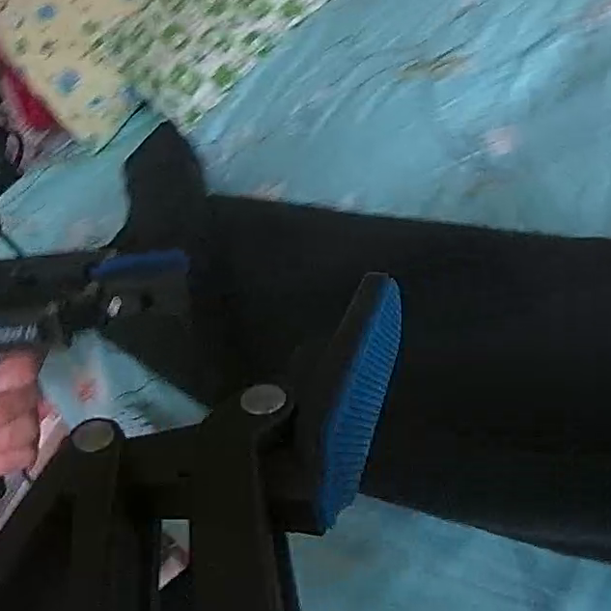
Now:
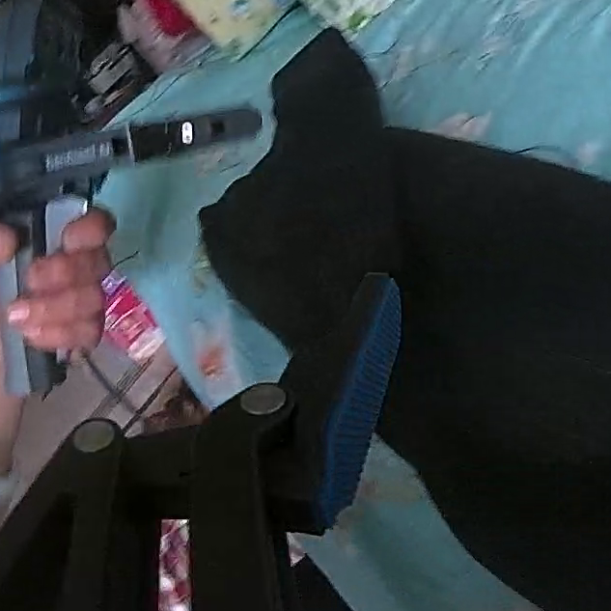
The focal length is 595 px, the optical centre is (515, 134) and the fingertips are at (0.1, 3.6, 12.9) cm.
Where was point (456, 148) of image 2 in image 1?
[265, 205]
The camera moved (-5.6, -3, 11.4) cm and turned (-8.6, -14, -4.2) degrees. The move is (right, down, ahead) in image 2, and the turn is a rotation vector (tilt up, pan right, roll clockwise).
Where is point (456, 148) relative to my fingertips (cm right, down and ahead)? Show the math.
Match in image 1: (265, 205)
Lens distortion: too large to triangulate
Depth: about 30.3 cm
Right of the camera = (x - centre x) * depth / focal length = (456 - 515) * 30.3 / 595 = -3.0 cm
Down from the camera = (y - centre y) * depth / focal length = (148 - 134) * 30.3 / 595 = 0.7 cm
From the fingertips = (right, down, depth) - fingertips = (-3.0, 0.7, 30.3) - (0.1, 3.6, 12.9) = (-3.1, -2.9, 17.4) cm
Between the fingers? no
